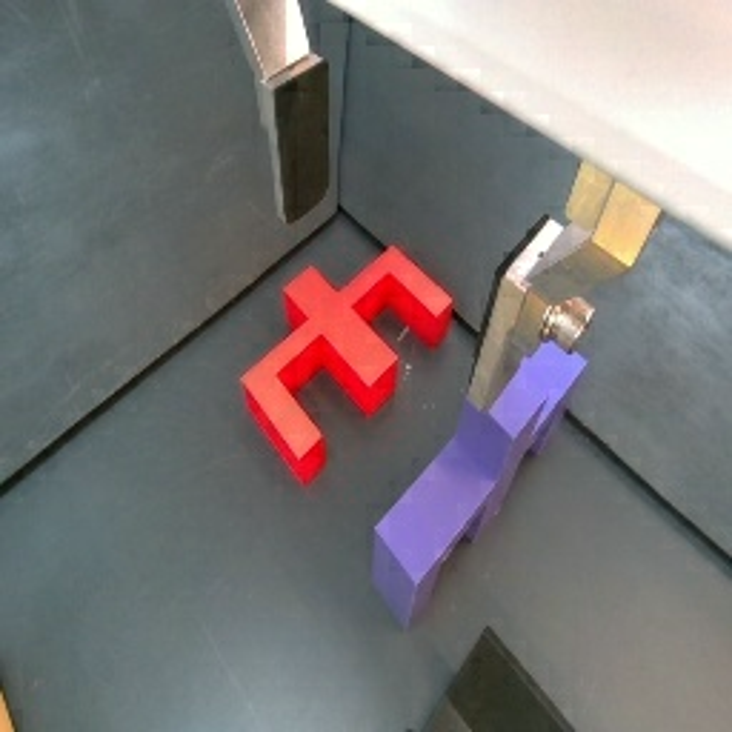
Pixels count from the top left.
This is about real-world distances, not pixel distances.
Q: distance between pixel (x=190, y=398) and pixel (x=370, y=553)? Reply in plain English. Answer: Between pixel (x=190, y=398) and pixel (x=370, y=553), the distance is 166 millimetres.
Q: distance between pixel (x=696, y=275) and pixel (x=184, y=464)? Reply in plain English. Answer: Between pixel (x=696, y=275) and pixel (x=184, y=464), the distance is 364 millimetres.
Q: distance between pixel (x=324, y=467) and pixel (x=690, y=538)? Reply in plain English. Answer: Between pixel (x=324, y=467) and pixel (x=690, y=538), the distance is 250 millimetres.
Tell which is farther away: pixel (x=370, y=553) or pixel (x=190, y=398). Reply in plain English. Answer: Given pixel (x=370, y=553) and pixel (x=190, y=398), the farther one from the lens is pixel (x=190, y=398).
